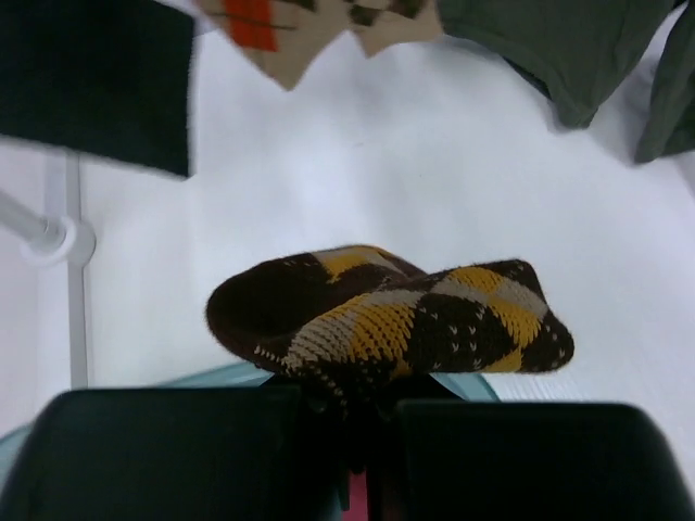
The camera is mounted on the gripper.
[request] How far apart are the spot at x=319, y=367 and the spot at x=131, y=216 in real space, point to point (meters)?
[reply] around 0.419 m
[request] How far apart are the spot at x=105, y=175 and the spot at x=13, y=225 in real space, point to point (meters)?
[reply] around 0.119 m
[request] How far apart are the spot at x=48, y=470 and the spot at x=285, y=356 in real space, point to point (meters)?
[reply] around 0.058 m
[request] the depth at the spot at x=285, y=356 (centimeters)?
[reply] around 8.8 cm
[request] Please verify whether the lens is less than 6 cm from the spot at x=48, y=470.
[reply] yes
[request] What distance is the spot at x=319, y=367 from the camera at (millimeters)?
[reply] around 88 mm
